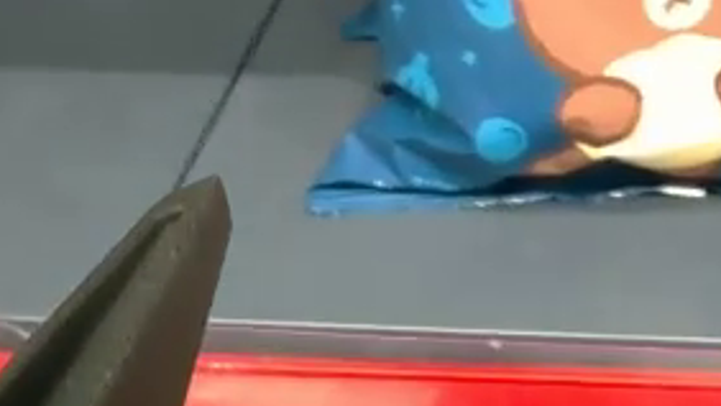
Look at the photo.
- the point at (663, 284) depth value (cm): 23.4
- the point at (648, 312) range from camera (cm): 22.6
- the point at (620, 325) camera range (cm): 22.2
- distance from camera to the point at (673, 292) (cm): 23.0
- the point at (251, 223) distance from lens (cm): 27.2
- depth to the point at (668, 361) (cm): 21.5
